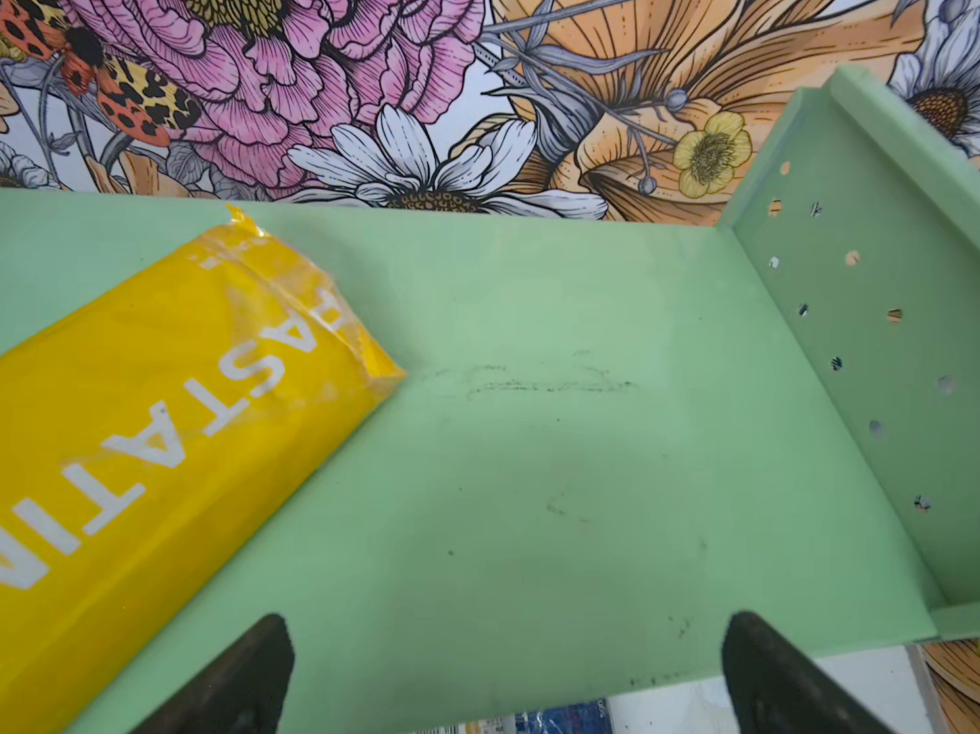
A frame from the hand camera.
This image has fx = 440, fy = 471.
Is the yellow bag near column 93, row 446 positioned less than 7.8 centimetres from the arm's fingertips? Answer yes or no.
no
